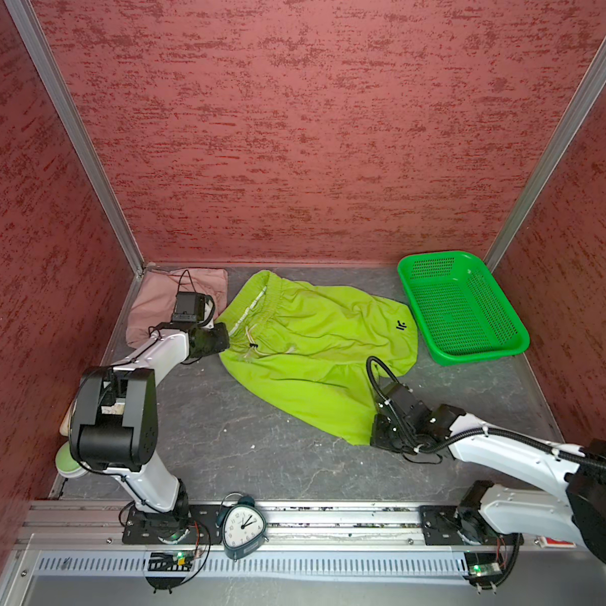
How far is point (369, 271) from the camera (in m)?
1.227
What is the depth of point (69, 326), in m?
0.907
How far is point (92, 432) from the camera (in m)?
0.473
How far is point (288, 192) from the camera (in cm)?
104.1
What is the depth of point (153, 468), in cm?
57.1
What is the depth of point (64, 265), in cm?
87.9
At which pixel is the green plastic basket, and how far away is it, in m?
(461, 314), 1.107 m
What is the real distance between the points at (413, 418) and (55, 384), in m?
0.799
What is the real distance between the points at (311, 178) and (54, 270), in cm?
67.6
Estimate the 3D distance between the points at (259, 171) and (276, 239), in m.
0.243
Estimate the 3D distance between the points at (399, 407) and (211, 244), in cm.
80.6
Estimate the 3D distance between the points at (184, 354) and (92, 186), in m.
0.633
